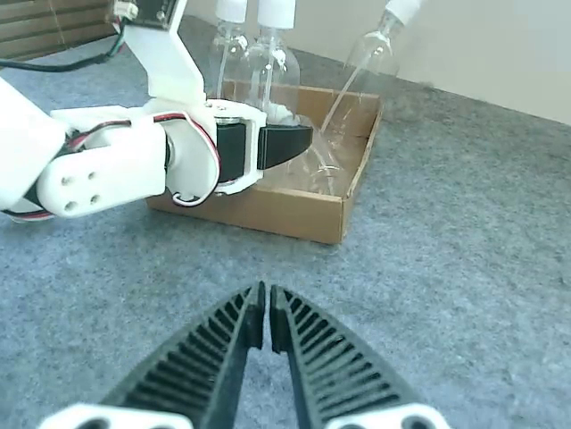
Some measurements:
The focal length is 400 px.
Depth-wise, the surface at <78, 202> or the surface at <372, 327>: which comes first?

The surface at <78, 202>

Length of the straight line joining the surface at <62, 232> and the surface at <372, 327>? Don't use digits.

Nine inches

Check: the surface at <62, 232> nearer than 7 inches to camera?

Nope

Work out whether the surface at <442, 233> or the surface at <424, 167> is the more distant one.

The surface at <424, 167>

Estimate the true distance between the surface at <78, 202> and the surface at <424, 167>. Don't use digits.

Ten inches

